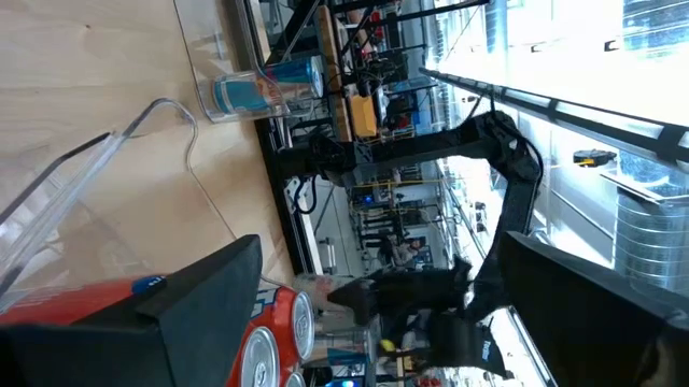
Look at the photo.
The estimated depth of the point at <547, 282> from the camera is 8 cm.
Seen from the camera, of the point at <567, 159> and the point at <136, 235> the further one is the point at <567, 159>.
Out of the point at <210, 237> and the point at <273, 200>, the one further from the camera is the point at <273, 200>.
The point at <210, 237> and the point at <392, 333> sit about 32 cm from each other.
